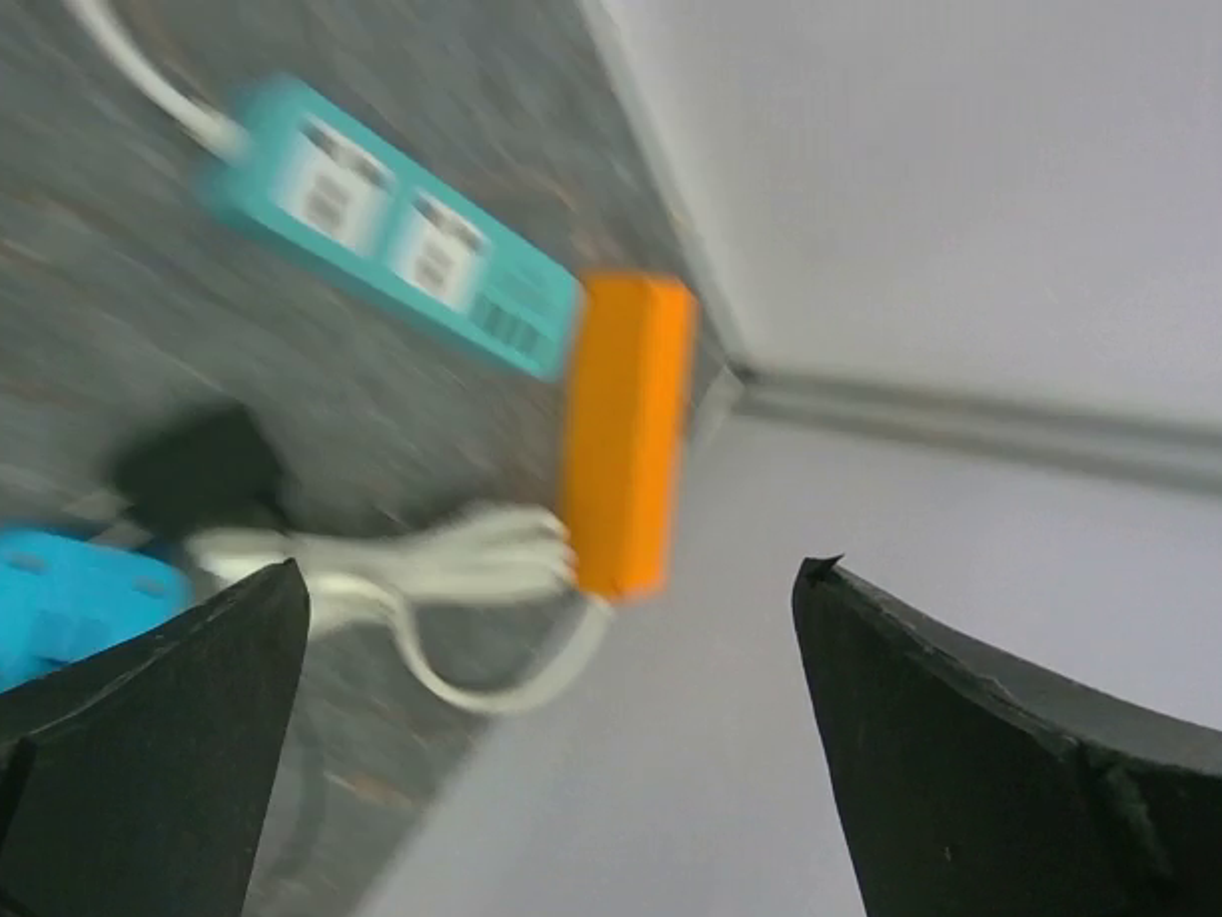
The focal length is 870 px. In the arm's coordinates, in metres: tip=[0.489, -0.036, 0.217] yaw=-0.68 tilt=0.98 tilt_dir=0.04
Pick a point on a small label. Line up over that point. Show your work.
Small label: pixel (336, 184)
Going straight down, the gripper lands at: (81, 406)
Error right in the picture ≈ 0.081 m
Error up in the picture ≈ 0.068 m
Picture right, in the arm's axes = (cos(yaw), sin(yaw)) = (cos(-0.68), sin(-0.68)) = (0.778, -0.629)
Picture up, in the arm's axes = (-sin(yaw), cos(yaw)) = (0.629, 0.778)
Move = error right × picture right + error up × picture up = 0.081 × (0.778, -0.629) + 0.068 × (0.629, 0.778) = (0.106, 0.002) m
Target = tip + move = (0.489, -0.036) + (0.106, 0.002) = (0.595, -0.034) m
Length of the move = √(0.106² + 0.002²) = 0.106 m
Lined up already (within 0.02 m)? 0.106 ≥ 0.02, so no
